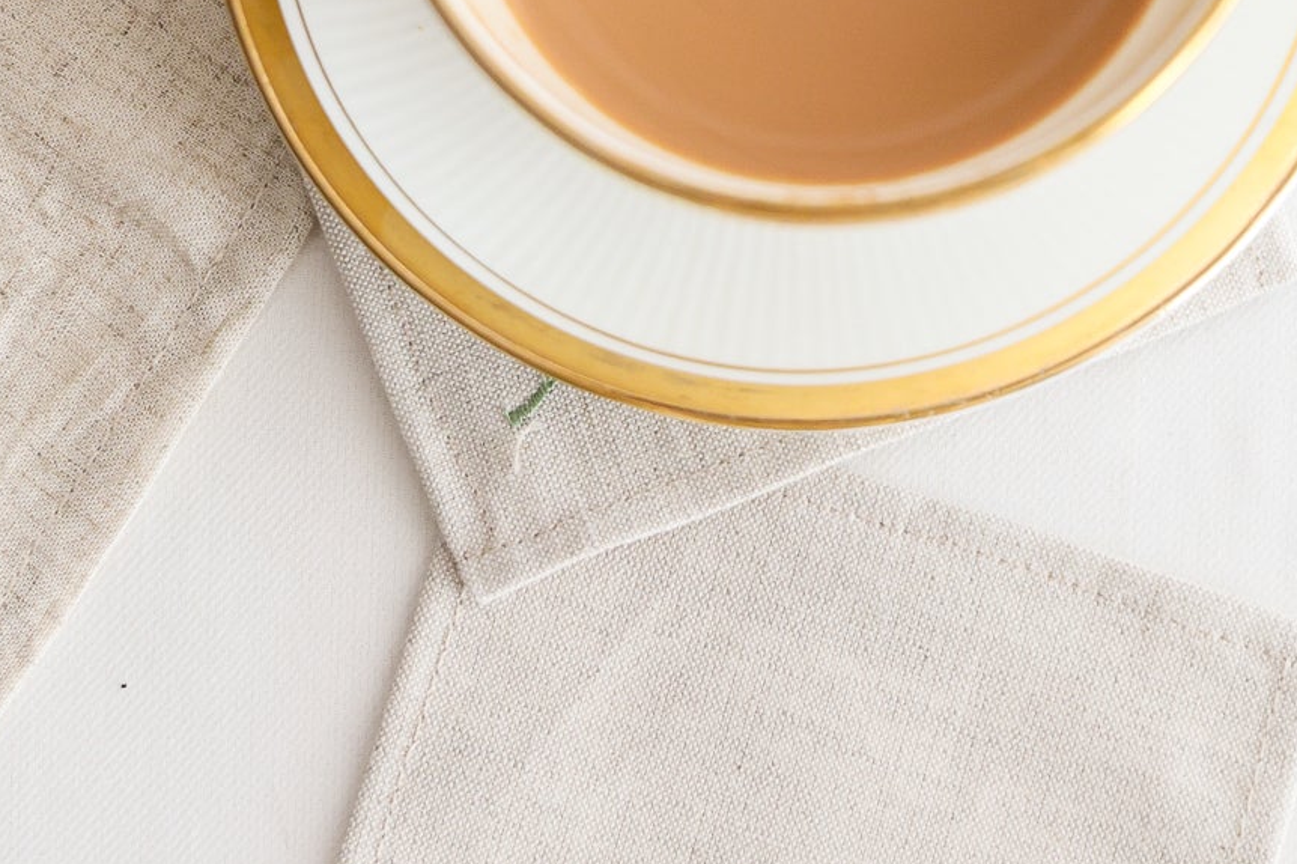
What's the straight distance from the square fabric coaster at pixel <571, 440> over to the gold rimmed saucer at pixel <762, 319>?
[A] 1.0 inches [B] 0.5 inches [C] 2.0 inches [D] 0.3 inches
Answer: C
